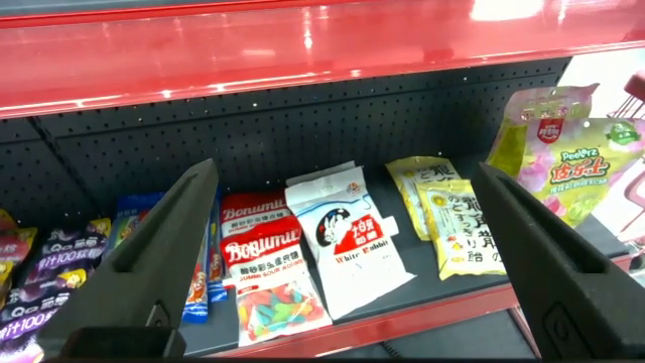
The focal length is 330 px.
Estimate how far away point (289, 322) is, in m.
0.459
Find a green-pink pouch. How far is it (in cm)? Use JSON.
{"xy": [574, 150], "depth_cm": 48.2}
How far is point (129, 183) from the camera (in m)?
0.575
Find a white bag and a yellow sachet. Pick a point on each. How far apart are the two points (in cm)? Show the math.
White bag: at (348, 237), depth ~ 51.7 cm
Yellow sachet: at (459, 227), depth ~ 54.7 cm
Gap across the image ~ 18.6 cm
Depth gap = 54.7 - 51.7 = 3.0 cm
Straight-line distance = sqrt(gap across the image**2 + depth gap**2) = sqrt(18.6**2 + 3.0**2) = 18.8 cm
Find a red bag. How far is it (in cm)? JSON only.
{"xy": [262, 242], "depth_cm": 49.9}
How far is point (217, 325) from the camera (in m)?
0.462
